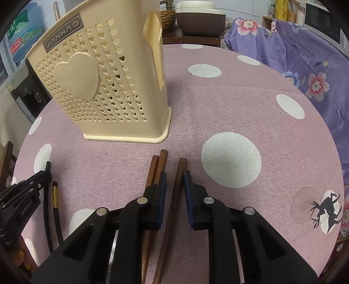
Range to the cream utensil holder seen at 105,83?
~0.091 m
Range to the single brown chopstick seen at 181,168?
~0.135 m
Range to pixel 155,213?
~0.070 m
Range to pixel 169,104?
~0.194 m
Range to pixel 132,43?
~0.064 m
